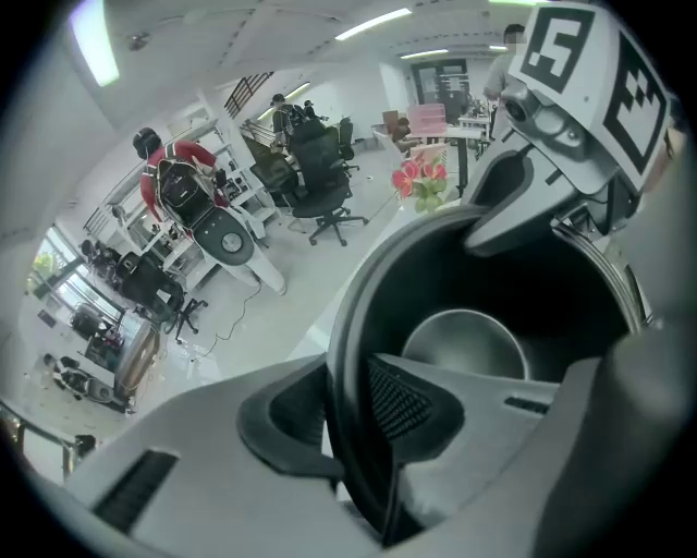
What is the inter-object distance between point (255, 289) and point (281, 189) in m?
1.097

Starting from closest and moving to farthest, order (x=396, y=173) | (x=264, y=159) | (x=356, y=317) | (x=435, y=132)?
(x=356, y=317) < (x=396, y=173) < (x=435, y=132) < (x=264, y=159)

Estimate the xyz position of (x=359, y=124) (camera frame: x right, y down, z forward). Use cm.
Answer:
(38.3, -421.2, 361.8)

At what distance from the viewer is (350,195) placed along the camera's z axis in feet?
4.853

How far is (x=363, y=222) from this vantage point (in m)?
1.824

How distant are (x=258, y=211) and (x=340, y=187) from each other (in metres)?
2.010

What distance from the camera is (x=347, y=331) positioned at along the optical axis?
9.5cm

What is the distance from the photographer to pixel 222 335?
1.379 metres

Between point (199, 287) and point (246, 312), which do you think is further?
point (199, 287)

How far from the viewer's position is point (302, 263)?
170.4 cm

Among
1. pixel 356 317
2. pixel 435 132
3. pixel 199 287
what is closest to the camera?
pixel 356 317

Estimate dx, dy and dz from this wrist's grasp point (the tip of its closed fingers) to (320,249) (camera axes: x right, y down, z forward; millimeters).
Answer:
(-285, -343, 1650)

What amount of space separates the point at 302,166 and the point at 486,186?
1.795m

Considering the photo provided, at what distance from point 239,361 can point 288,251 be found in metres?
1.290

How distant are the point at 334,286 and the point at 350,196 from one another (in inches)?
33.90

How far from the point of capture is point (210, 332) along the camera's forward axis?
4.705ft

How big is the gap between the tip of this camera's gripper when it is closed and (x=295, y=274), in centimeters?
160.8

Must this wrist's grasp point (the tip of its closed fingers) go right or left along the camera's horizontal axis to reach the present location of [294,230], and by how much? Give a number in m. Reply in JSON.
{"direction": "left", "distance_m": 0.721}

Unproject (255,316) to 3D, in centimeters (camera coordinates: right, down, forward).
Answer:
(-86.2, 39.0, 142.2)

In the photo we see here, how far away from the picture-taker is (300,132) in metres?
1.241

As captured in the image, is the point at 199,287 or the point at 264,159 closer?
the point at 264,159

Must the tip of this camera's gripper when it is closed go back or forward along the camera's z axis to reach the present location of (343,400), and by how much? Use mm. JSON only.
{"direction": "back", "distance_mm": 30}

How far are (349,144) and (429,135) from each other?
207.7 cm

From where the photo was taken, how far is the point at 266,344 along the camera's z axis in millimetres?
1209

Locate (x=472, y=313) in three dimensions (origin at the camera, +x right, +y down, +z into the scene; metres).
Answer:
(0.128, 0.039, 0.141)

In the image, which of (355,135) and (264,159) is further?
(355,135)

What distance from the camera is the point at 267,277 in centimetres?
134.7
